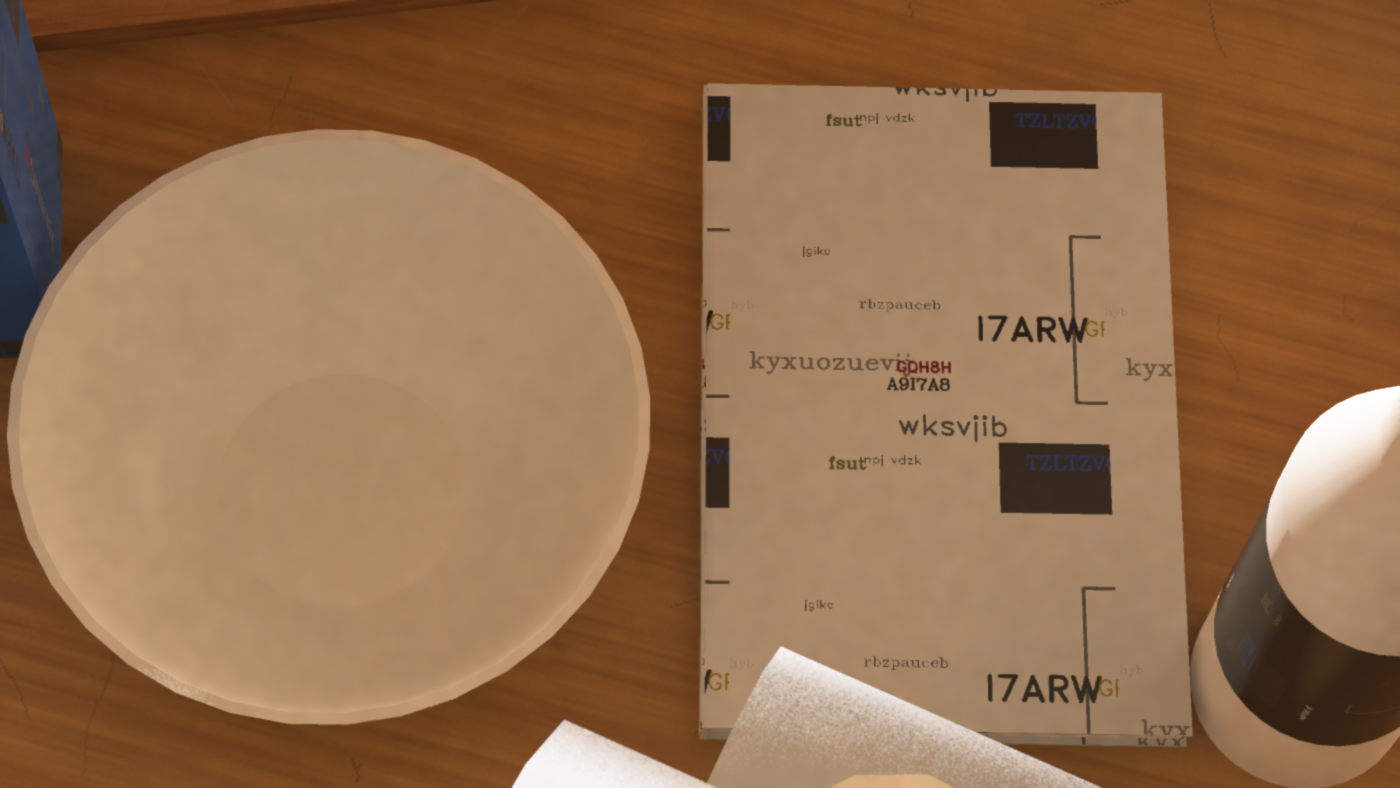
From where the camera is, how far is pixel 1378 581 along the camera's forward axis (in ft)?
2.728

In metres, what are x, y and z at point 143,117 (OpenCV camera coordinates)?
(-0.160, -0.079, 1.031)

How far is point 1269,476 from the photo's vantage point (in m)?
1.002

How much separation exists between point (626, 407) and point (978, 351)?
0.361 feet

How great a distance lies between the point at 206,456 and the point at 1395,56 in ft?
1.197

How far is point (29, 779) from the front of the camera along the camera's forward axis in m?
0.956

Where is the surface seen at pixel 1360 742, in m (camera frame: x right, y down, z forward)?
(0.171, 0.090, 0.930)

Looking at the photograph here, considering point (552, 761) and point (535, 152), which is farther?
point (535, 152)

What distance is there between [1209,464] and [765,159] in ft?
0.498

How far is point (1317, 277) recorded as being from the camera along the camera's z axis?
1.025m

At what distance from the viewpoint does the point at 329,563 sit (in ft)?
3.208

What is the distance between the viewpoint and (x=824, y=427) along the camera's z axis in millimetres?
990

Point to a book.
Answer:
[943,406]

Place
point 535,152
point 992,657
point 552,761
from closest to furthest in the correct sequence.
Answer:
point 552,761 < point 992,657 < point 535,152

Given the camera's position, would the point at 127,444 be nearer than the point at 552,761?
No

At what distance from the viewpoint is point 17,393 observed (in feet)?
3.073

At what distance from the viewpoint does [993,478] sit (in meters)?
0.987

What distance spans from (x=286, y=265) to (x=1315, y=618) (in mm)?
307
